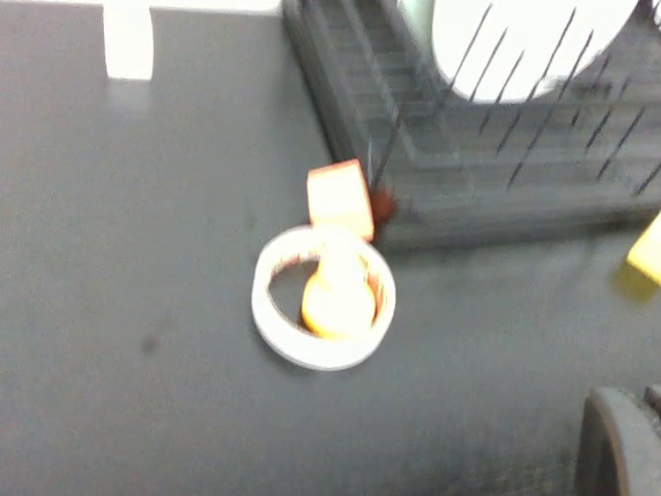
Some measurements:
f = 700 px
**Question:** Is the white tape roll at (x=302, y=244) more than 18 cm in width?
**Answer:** no

